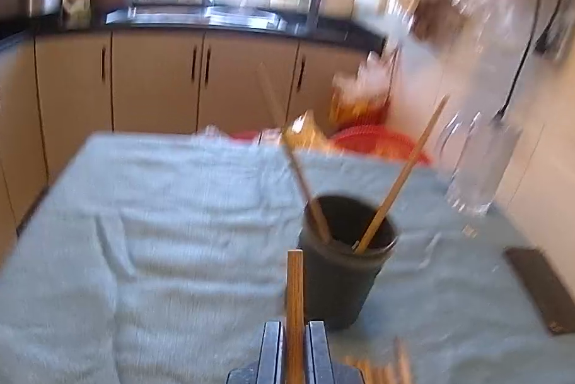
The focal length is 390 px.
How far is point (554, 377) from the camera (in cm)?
33.1
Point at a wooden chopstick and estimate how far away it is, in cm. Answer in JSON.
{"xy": [377, 218], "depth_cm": 32.9}
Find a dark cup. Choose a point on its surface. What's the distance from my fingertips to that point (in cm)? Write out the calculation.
Where the fingertips would meet: at (294, 334), depth ≈ 13.1 cm
Dark cup: at (338, 275), depth ≈ 30.2 cm
Ahead = object depth - fingertip depth = 30.2 - 13.1 = 17.1 cm
Right of the fingertips ≈ 3.4 cm
Down from the fingertips ≈ -0.2 cm
Straight-line distance = sqrt(ahead^2 + right^2 + down^2) = sqrt(17.1^2 + 3.4^2 + (-0.2)^2) = 17.4 cm
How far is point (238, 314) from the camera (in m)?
0.343
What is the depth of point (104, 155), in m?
0.526
